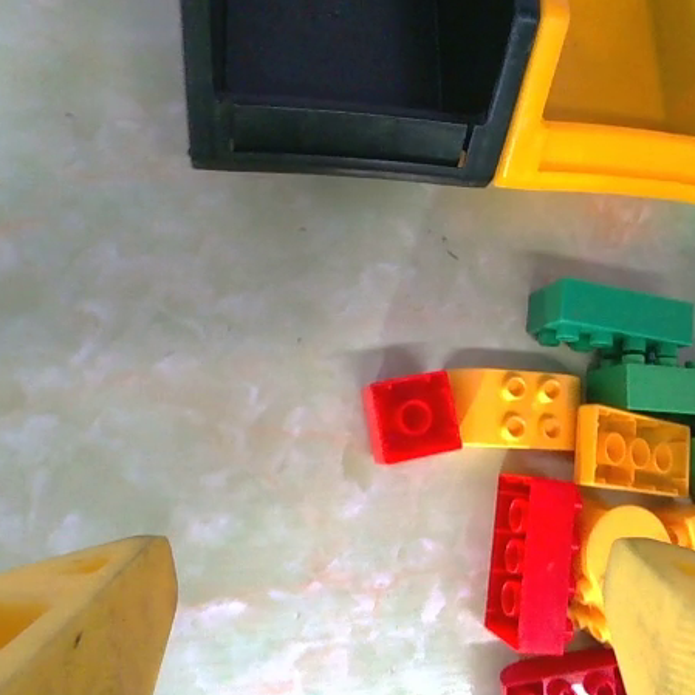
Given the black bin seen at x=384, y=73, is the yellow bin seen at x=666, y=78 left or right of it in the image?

Right

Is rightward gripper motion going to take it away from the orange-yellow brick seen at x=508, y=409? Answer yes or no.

No

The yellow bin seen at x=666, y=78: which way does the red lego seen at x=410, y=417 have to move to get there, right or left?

Right

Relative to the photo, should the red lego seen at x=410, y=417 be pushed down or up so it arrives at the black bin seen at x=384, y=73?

Up

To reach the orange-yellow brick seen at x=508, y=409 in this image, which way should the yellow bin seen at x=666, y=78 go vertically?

Down

